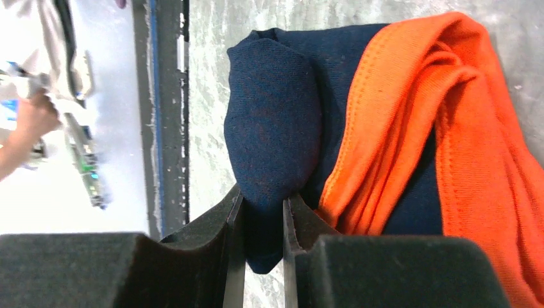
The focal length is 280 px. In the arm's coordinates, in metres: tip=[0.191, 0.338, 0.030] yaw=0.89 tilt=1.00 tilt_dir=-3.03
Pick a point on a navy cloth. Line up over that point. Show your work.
Navy cloth: pixel (293, 67)
Where the gripper would land: (293, 179)
Gap right in the image ≈ 0.030 m
Gap up in the image ≈ 0.059 m
Image right, in the arm's axes = (cos(yaw), sin(yaw)) = (cos(0.89), sin(0.89)) = (0.629, 0.777)
Image up, in the arm's axes = (-sin(yaw), cos(yaw)) = (-0.777, 0.629)
Move = gap right × image right + gap up × image up = 0.030 × (0.629, 0.777) + 0.059 × (-0.777, 0.629) = (-0.027, 0.060) m
Target = tip + move = (0.191, 0.338) + (-0.027, 0.060) = (0.164, 0.398) m
Length of the move = √((-0.027)² + 0.060²) = 0.066 m
Lined up before moving (within 0.02 m)? 0.066 ≥ 0.02, so no
